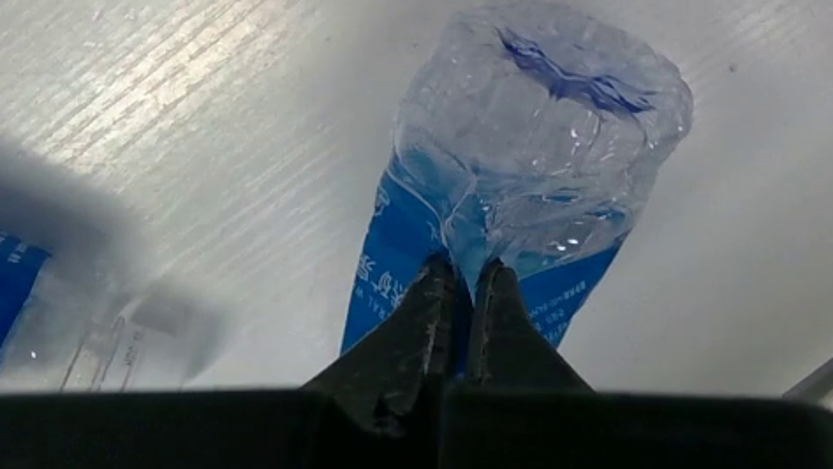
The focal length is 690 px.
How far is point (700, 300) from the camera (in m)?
0.268
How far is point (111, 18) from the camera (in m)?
0.195
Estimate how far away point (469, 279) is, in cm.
13.6
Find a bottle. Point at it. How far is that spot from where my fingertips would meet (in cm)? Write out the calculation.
Where the fingertips would meet: at (471, 278), depth ≈ 14.9 cm
Bottle: at (541, 119), depth ≈ 14.2 cm
Ahead = object depth − fingertip depth = 14.2 − 14.9 = -0.7 cm
Right of the fingertips ≈ 1.5 cm
Down from the fingertips ≈ -3.3 cm
Distance = √(ahead² + right² + down²) = √((-0.7)² + 1.5² + (-3.3)²) = 3.7 cm
